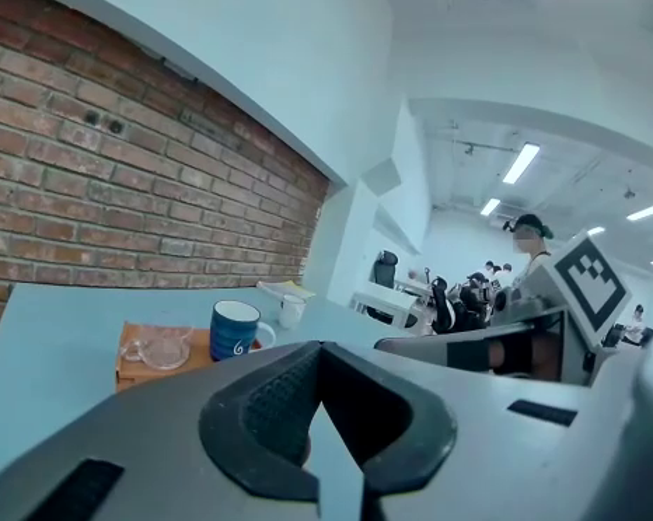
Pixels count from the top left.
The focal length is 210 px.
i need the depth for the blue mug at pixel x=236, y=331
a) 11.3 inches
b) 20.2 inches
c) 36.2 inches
a) 11.3 inches
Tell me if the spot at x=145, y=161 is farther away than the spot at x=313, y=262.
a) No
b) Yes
a) No
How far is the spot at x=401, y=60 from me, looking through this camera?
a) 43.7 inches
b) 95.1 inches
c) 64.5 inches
a) 43.7 inches
